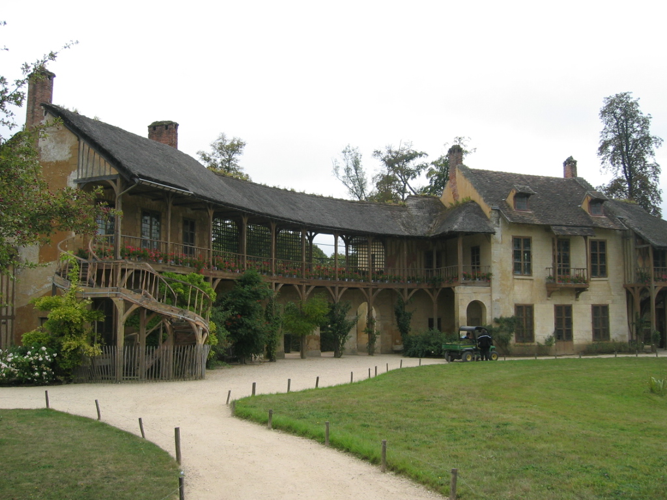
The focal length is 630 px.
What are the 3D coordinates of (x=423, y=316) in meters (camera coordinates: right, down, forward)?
(4.90, 3.62, 34.44)

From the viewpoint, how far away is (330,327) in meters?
30.3

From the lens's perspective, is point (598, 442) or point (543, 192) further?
point (543, 192)

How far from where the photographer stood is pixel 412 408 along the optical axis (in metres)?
14.2

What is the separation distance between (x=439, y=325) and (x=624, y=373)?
12.9 metres

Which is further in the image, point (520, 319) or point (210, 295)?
point (520, 319)

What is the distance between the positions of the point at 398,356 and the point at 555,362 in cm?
777

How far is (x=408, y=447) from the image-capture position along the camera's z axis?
1045 cm

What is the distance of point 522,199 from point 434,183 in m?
14.6

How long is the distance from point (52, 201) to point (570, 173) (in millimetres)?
35546

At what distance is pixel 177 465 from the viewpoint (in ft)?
30.3

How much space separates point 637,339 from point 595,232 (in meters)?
6.10

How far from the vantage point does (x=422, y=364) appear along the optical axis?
86.5ft

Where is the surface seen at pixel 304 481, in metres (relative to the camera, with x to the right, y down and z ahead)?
(-0.40, 3.22, 8.76)

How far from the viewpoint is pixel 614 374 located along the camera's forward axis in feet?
73.3

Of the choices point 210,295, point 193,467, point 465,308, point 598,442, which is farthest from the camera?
point 465,308

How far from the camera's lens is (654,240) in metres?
33.2

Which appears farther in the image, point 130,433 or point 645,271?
point 645,271

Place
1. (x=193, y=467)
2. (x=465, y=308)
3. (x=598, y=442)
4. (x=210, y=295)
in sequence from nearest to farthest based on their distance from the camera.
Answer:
(x=193, y=467) < (x=598, y=442) < (x=210, y=295) < (x=465, y=308)

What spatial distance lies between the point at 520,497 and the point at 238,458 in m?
4.30

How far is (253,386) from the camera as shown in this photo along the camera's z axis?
1566cm

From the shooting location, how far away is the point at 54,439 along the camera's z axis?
10555 mm

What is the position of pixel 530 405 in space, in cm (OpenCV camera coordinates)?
(478, 378, 1526)
